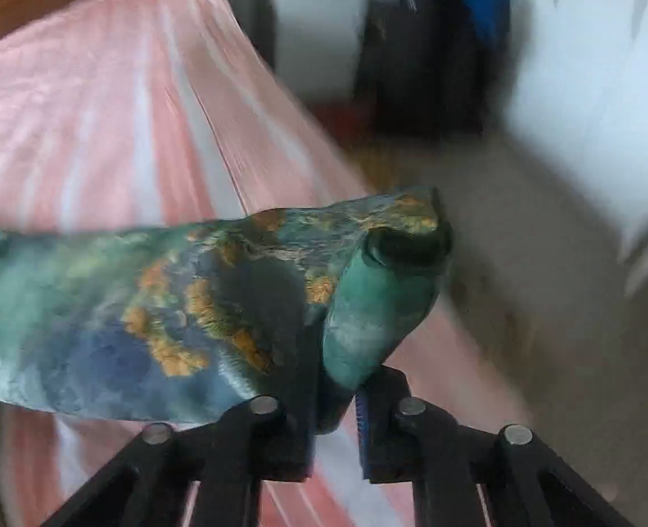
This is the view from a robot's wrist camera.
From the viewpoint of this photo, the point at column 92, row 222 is 284 millimetres away.
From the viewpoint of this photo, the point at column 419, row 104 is 1320 millimetres away.
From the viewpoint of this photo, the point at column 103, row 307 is 205 millimetres away.
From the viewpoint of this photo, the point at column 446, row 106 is 1355 millimetres away.
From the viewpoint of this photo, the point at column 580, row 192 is 1435 millimetres away.
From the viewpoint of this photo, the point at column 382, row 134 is 1523 millimetres away.
